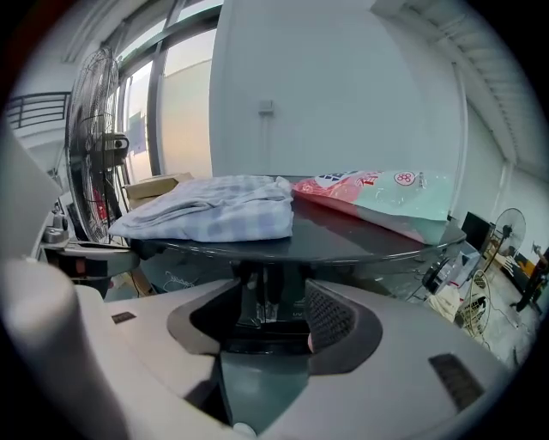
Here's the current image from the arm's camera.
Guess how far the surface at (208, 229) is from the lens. The camera is 10.5 centimetres from the surface at (208, 229).
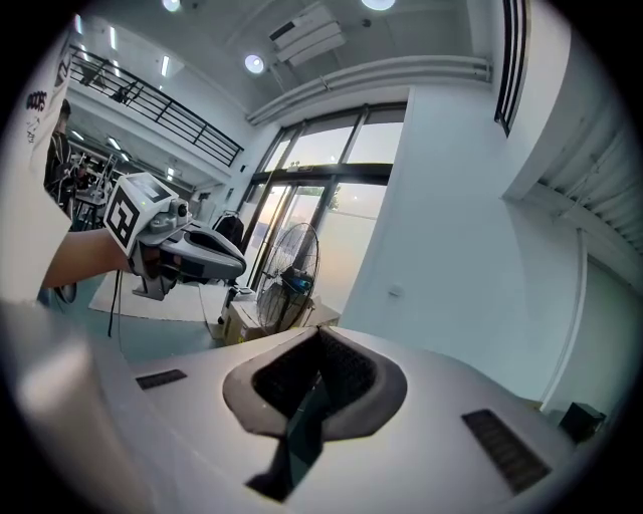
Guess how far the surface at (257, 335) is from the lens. The camera is 121.8 centimetres from the surface at (257, 335).
